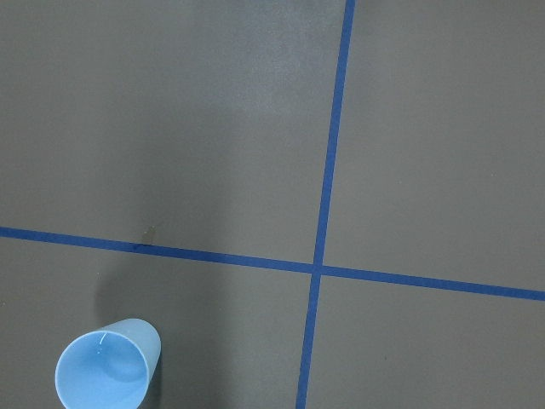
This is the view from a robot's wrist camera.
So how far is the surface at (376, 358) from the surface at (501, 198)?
The real-world distance between the surface at (376, 358) and the surface at (501, 198) is approximately 21.8 cm.
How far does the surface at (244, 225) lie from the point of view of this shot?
The distance from the camera to the surface at (244, 225) comes out to 41.4 cm.
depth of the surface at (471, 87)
From where the picture was taken, the surface at (471, 87) is about 42.8 cm away.
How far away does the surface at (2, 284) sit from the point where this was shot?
The estimated depth of the surface at (2, 284) from the camera is 40.3 cm.
